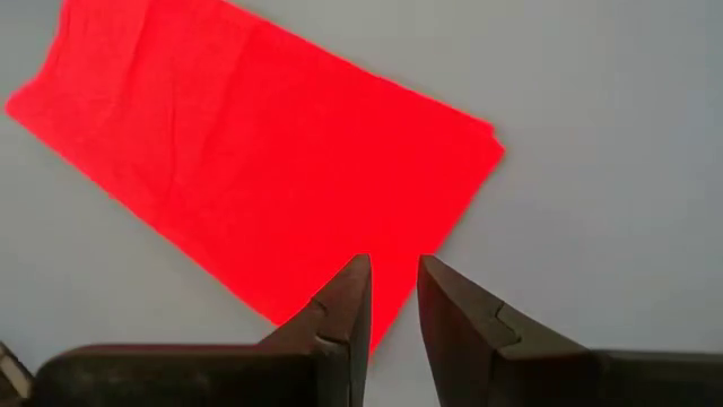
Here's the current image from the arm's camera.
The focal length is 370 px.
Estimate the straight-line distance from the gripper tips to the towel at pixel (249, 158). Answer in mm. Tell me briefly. 240 millimeters away.
